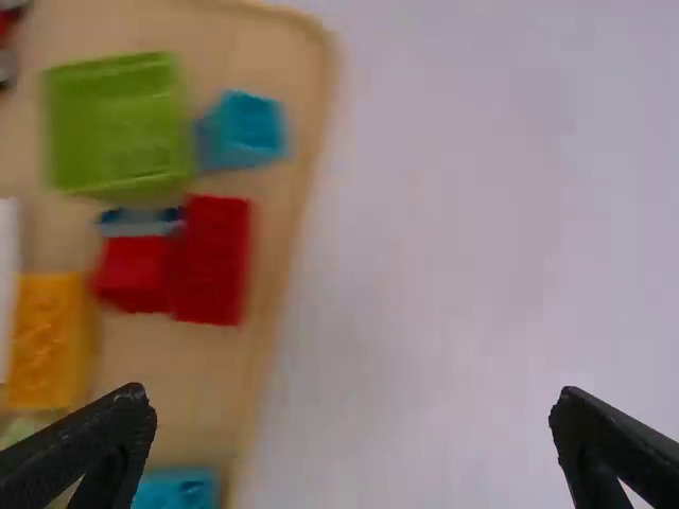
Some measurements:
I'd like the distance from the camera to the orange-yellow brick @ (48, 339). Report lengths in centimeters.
~20.4 cm
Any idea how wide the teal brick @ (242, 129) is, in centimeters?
~5.0 cm
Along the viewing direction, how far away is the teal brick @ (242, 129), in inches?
~8.4 in
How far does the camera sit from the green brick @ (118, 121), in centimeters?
~21.7 cm
